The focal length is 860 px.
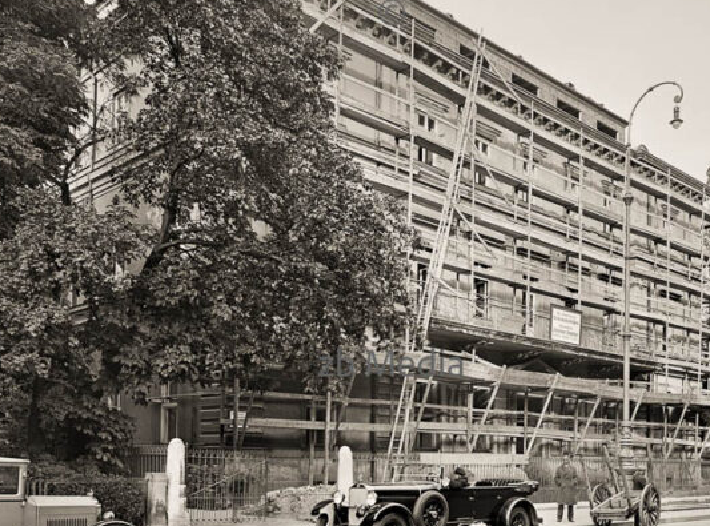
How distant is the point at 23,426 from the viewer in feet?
63.3

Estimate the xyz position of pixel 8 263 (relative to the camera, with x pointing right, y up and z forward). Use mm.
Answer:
(-6428, 3, 16233)

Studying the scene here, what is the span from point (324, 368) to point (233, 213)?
406 cm

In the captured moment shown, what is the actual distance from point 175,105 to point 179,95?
24 centimetres

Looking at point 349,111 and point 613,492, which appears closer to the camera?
point 613,492

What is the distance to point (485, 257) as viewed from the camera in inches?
1246

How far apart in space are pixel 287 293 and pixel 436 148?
13801mm

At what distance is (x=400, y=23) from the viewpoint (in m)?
29.2

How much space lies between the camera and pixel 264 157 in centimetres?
1812

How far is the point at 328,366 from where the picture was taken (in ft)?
64.0

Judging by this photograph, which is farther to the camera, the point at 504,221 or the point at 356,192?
the point at 504,221

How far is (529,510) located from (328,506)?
3989 millimetres

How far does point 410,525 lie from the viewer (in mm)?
14364

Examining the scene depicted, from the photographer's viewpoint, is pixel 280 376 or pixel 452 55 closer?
pixel 280 376

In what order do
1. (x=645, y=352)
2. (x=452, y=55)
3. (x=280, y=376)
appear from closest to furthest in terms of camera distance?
(x=280, y=376) → (x=452, y=55) → (x=645, y=352)

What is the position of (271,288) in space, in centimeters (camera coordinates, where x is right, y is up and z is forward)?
(-182, -55, 1872)

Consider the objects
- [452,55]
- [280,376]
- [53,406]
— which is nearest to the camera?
[53,406]

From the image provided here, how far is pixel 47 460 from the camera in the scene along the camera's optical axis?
17.6 meters

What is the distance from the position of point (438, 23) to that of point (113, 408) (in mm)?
20840

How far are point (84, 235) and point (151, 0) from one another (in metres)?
5.32

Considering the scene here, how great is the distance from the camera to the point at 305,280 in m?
18.6

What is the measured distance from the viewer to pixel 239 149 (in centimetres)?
1715

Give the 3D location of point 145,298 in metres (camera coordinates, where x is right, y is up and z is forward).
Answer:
(-4.37, -0.75, 18.18)
